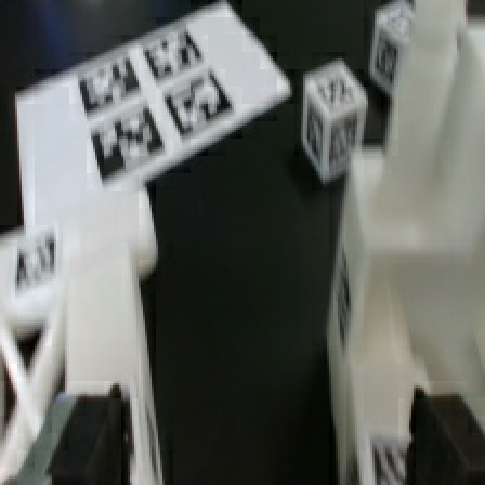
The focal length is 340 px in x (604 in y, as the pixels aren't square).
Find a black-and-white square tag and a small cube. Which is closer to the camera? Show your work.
Black-and-white square tag: at (198, 102), depth ≈ 29.0 cm
Small cube: at (334, 102), depth ≈ 22.6 cm
Compare the depths: 22.6 < 29.0
Answer: small cube
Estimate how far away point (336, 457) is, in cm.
15.5
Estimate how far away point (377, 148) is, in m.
0.25
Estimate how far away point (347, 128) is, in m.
0.23
